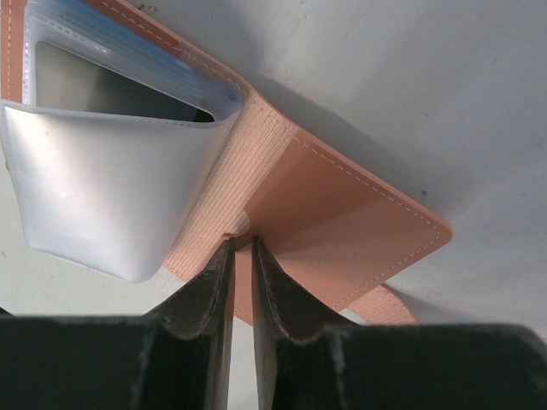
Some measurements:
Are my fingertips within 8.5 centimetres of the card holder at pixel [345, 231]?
yes
